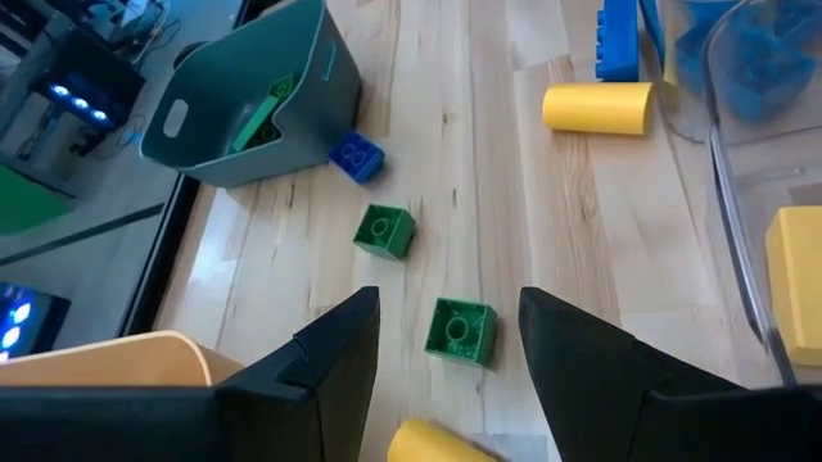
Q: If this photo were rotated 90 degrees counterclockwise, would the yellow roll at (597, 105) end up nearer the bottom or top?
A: top
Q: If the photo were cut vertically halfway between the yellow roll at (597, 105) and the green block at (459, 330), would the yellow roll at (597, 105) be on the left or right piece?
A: right
